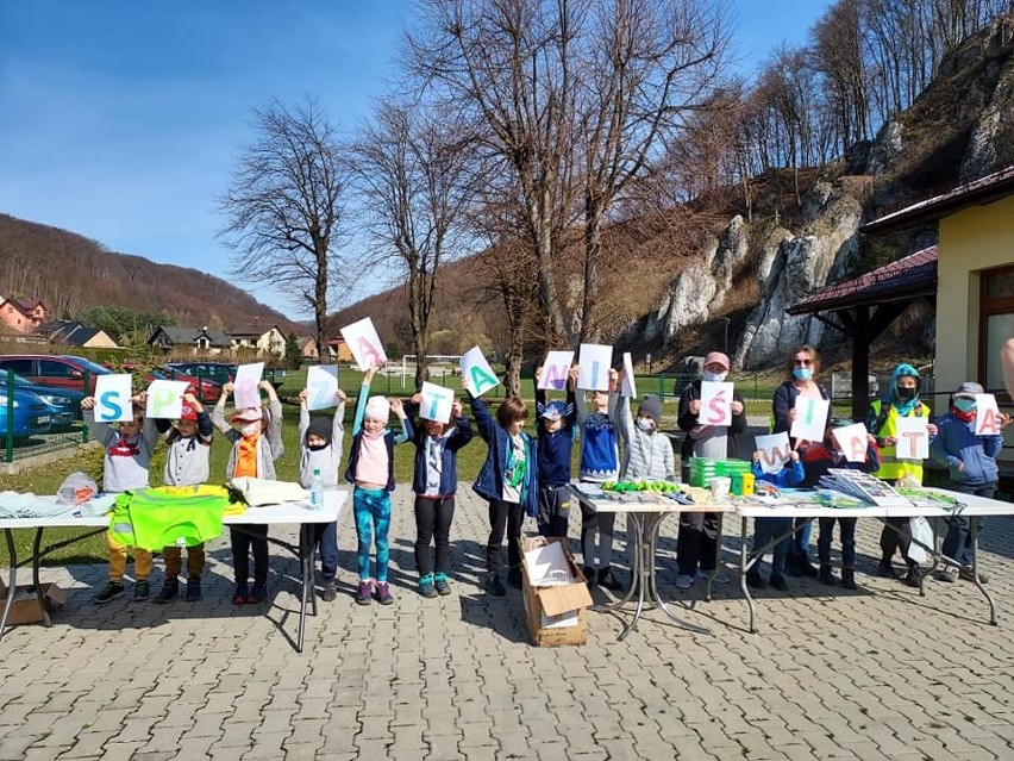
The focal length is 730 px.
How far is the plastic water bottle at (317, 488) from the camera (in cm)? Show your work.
Opposite edges: (316, 467), (316, 508)
Real size: about 29.0 cm
Size in pixels = 508 - 467 = 41 px
Depth = focal length * real size / size in pixels = 730 * 29.0 / 41 = 516.3 cm
